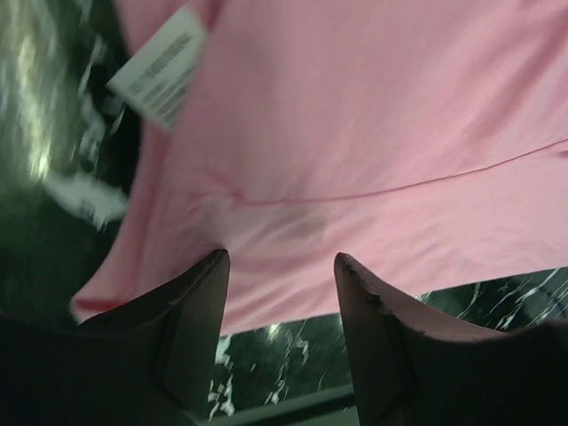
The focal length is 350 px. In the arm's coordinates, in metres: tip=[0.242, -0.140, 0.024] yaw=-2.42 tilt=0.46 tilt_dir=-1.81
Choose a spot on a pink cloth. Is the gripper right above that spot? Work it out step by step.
Pink cloth: pixel (387, 132)
Going straight down, the gripper lands at: (268, 239)
Error right in the picture ≈ 0.054 m
Error up in the picture ≈ 0.046 m
Picture right, in the arm's axes = (cos(yaw), sin(yaw)) = (cos(-2.42), sin(-2.42)) = (-0.751, -0.661)
Picture up, in the arm's axes = (-sin(yaw), cos(yaw)) = (0.661, -0.751)
Move = error right × picture right + error up × picture up = 0.054 × (-0.751, -0.661) + 0.046 × (0.661, -0.751) = (-0.010, -0.070) m
Target = tip + move = (0.242, -0.140) + (-0.010, -0.070) = (0.232, -0.210) m
Distance to move = √((-0.010)² + (-0.070)²) = 0.071 m
Lined up (within 0.02 m)? 0.071 ≥ 0.02, so no
